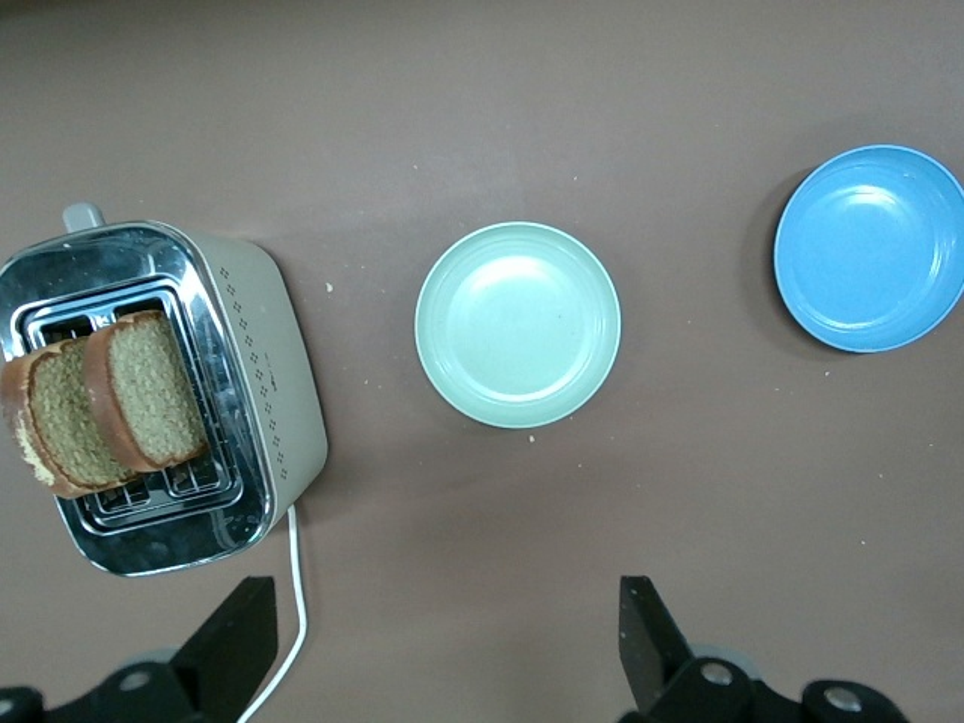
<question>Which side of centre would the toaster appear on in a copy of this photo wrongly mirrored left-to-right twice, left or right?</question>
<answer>left</answer>
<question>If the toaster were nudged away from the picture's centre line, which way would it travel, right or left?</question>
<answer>left</answer>
